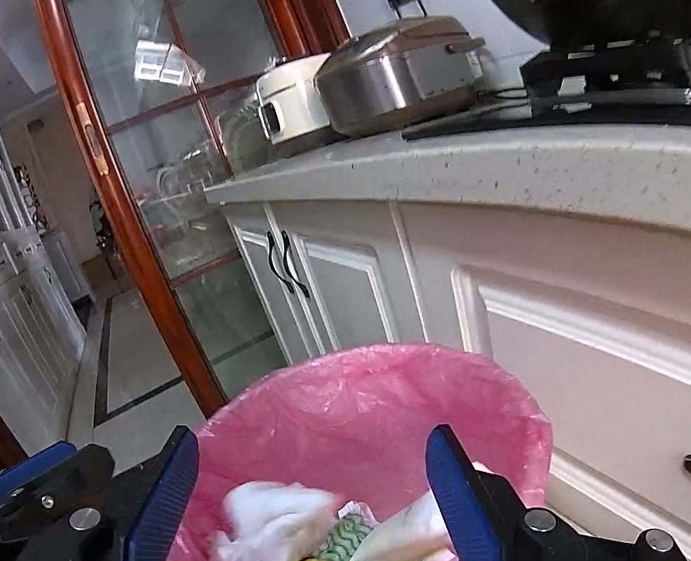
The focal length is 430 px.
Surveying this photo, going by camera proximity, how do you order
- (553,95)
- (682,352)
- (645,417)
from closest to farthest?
(682,352), (645,417), (553,95)

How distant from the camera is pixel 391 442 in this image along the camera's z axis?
1.128ft

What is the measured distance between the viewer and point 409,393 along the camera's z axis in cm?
33.0

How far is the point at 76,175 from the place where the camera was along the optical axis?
4260 millimetres

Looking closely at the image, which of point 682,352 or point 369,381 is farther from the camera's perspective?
point 369,381

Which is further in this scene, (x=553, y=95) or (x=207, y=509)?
(x=553, y=95)

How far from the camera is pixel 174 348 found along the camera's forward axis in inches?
47.41

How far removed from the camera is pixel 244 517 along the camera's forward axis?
21.3cm

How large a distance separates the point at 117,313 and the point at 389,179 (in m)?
3.782

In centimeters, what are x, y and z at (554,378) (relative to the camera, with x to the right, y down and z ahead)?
(17.4, 7.5, 32.0)

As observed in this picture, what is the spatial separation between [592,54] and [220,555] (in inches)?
21.68

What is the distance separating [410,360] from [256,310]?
3.608 ft

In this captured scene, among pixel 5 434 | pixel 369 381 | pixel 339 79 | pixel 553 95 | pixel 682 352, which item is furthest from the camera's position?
pixel 5 434

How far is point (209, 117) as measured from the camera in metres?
1.196

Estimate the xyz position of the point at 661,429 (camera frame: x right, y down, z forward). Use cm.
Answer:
(22.6, 9.6, 23.0)

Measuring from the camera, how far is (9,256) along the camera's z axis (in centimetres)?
191.0

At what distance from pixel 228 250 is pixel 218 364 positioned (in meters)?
0.365

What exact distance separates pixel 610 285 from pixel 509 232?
0.088m

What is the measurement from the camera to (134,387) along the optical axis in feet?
6.574

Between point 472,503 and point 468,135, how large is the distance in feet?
1.030

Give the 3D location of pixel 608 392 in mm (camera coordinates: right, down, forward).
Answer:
(197, 76, 270)

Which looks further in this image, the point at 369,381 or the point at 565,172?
the point at 369,381

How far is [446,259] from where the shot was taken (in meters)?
0.390
